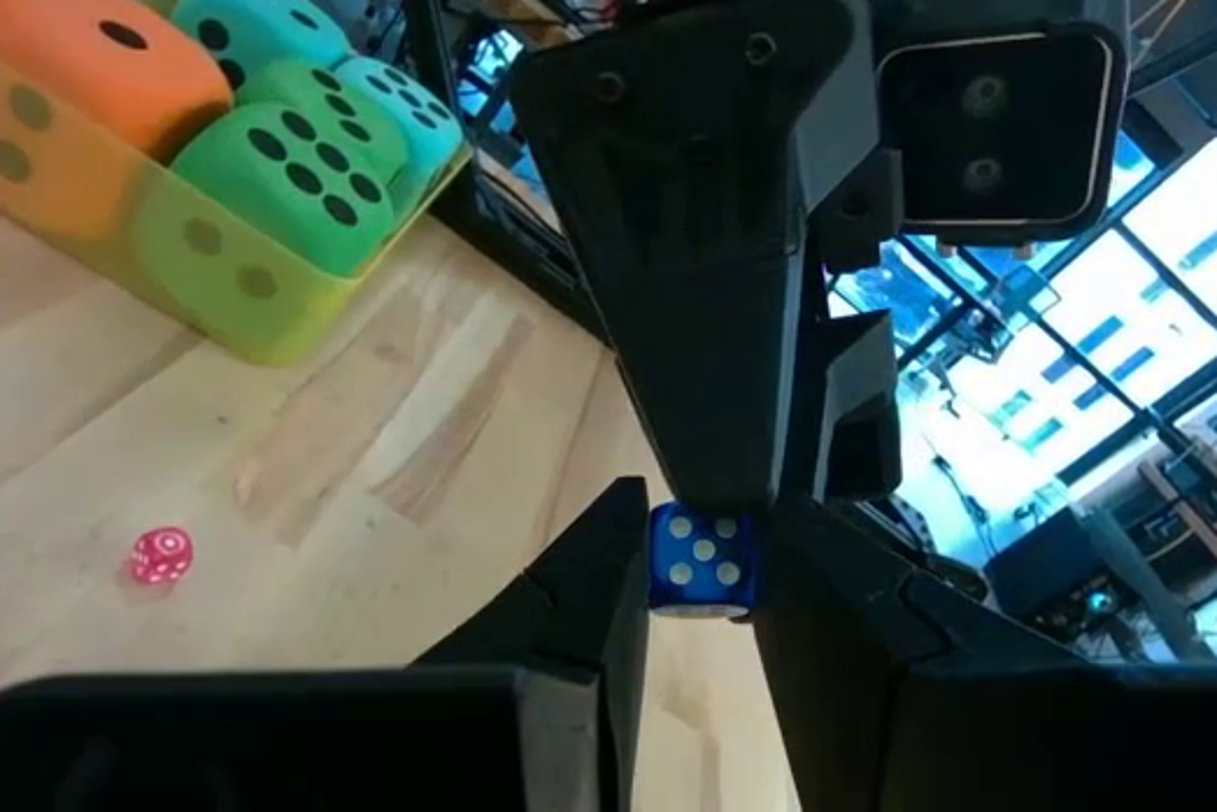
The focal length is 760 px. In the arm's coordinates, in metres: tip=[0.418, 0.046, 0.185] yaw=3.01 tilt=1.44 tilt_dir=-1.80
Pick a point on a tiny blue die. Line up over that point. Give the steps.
Tiny blue die: at (699, 564)
Spot straight below the gripper: (710, 518)
Gap right in the picture ≈ -0.003 m
Gap up in the picture ≈ -0.013 m
Picture right, in the arm's axes = (cos(yaw), sin(yaw)) = (cos(3.01), sin(3.01)) = (-0.991, 0.131)
Picture up, in the arm's axes = (-sin(yaw), cos(yaw)) = (-0.131, -0.991)
Move = gap right * picture right + gap up * picture up = -0.003 * (-0.991, 0.131) + (-0.013) * (-0.131, -0.991) = (0.005, 0.012) m
Target = tip + move = (0.418, 0.046) + (0.005, 0.012) = (0.423, 0.058) m
Distance to move = sqrt(0.005^2 + 0.012^2) = 0.013 m
Already lined up (within 0.02 m)? 0.013 < 0.02, so yes
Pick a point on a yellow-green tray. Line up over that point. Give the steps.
Yellow-green tray: at (247, 278)
Spot straight below the gripper: (710, 518)
Gap right in the picture ≈ -0.115 m
Gap up in the picture ≈ 0.215 m
Picture right, in the arm's axes = (cos(yaw), sin(yaw)) = (cos(3.01), sin(3.01)) = (-0.991, 0.131)
Picture up, in the arm's axes = (-sin(yaw), cos(yaw)) = (-0.131, -0.991)
Move = gap right * picture right + gap up * picture up = -0.115 * (-0.991, 0.131) + 0.215 * (-0.131, -0.991) = (0.086, -0.228) m
Target = tip + move = (0.418, 0.046) + (0.086, -0.228) = (0.504, -0.182) m
Distance to move = sqrt(0.086^2 + (-0.228)^2) = 0.244 m
Already lined up (within 0.02 m)? 0.244 >= 0.02, so no
